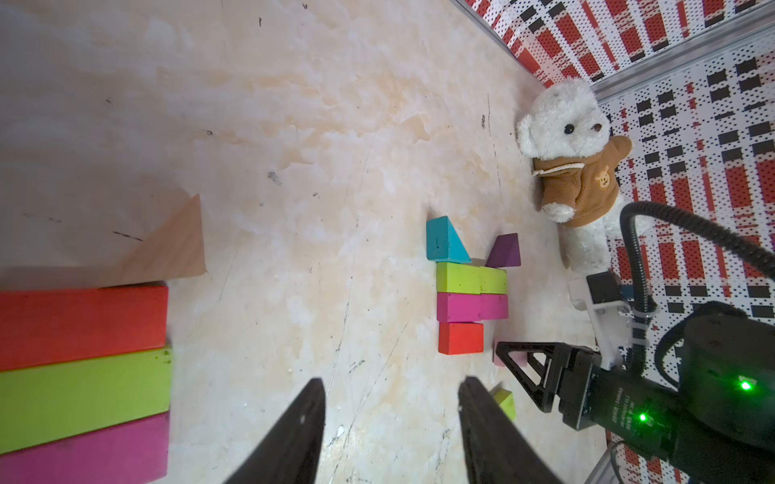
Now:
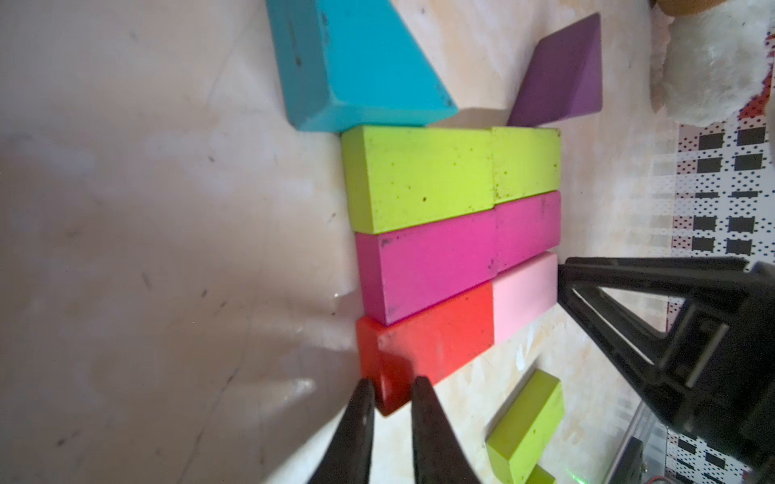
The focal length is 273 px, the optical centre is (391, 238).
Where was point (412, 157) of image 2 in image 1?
[457, 272]
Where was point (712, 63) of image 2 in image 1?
[584, 249]
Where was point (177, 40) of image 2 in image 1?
[412, 238]
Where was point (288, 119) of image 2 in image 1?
[426, 256]
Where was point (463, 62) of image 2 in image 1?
[470, 243]
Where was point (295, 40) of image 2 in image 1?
[438, 242]
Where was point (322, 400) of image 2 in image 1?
[422, 347]
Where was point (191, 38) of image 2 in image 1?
[414, 238]
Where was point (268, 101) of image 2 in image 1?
[424, 252]
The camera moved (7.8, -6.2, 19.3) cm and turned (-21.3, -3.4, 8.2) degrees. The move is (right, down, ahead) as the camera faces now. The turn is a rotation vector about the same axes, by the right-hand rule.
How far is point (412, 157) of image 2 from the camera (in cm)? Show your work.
Match in image 1: (457, 272)
Lens distortion: small
With the camera's turn undone = (457, 272) rotated by (21.3, 3.4, -8.2) degrees = (474, 157)
Shift in x = 474 - 412 = 62 px
Pixels from centre = 474 - 391 = 83 px
Depth = (focal length · move right - pixels from centre · move ahead) / shift = (273 · 7.8 - 83 · 19.3) / 62 = (2129.4 - 1601.9) / 62 = 527.5 / 62 = 8.5 cm
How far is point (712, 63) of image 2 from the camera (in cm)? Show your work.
Match in image 1: (584, 249)
Lens distortion: small, but non-square pixels can throw off triangulation
Depth ≈ 23.6 cm
